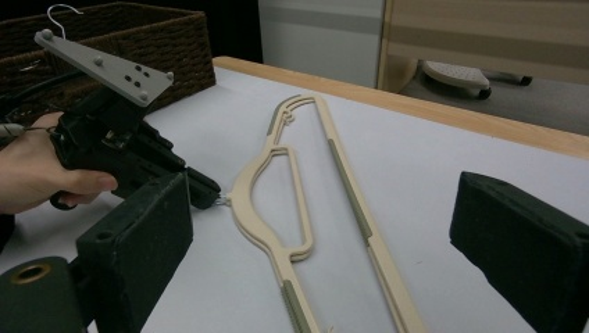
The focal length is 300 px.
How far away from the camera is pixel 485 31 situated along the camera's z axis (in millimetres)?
1183

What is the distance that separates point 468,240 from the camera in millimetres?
90

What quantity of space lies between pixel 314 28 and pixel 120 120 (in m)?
1.479

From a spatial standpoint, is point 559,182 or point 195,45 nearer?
point 559,182

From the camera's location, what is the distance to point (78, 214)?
304 millimetres

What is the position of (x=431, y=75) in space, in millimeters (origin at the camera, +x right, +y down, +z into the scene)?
(833, -550, 1821)

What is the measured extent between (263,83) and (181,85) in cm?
13.7

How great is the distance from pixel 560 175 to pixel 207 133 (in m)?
0.406

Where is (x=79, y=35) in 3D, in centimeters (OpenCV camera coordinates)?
(-40.5, -24.8, 56.6)

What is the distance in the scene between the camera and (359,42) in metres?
1.472

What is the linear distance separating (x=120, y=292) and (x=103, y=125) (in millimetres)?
225

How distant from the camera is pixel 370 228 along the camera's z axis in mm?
258

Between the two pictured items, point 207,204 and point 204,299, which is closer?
point 204,299

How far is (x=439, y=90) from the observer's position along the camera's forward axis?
180.6 cm

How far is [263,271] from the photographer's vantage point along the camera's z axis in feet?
0.790

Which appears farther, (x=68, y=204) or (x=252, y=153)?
(x=252, y=153)

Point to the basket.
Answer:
[139, 27]

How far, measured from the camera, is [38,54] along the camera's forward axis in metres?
0.336
